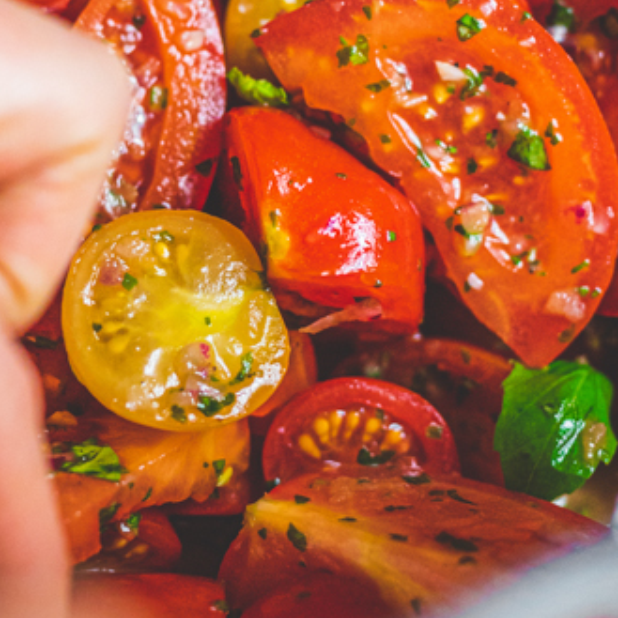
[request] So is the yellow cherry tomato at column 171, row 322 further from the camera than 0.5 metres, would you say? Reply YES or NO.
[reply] NO.
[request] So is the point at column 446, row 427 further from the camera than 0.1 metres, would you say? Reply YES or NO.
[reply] YES.
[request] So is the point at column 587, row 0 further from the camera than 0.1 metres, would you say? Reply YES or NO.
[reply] YES.
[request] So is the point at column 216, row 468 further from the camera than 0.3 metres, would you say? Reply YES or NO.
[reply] NO.
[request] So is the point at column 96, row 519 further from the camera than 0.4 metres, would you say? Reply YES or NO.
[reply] NO.
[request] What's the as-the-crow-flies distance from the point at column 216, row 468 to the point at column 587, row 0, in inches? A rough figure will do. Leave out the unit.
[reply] 3
